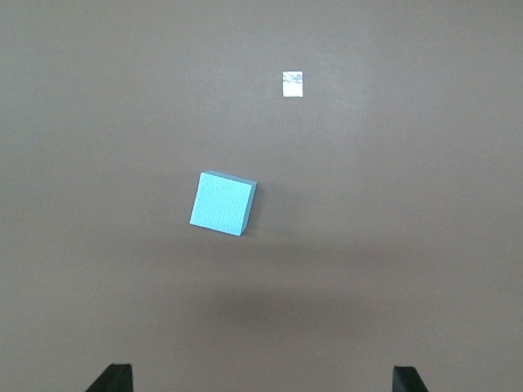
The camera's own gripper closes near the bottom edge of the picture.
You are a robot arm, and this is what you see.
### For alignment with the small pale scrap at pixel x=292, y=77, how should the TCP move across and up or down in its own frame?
It's 10mm right and 189mm up in the gripper's frame.

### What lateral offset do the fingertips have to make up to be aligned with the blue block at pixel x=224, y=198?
Probably 67mm left.

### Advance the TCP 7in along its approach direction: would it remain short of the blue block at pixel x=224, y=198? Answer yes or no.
yes

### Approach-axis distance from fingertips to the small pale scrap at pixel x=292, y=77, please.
The small pale scrap at pixel x=292, y=77 is 394mm ahead.

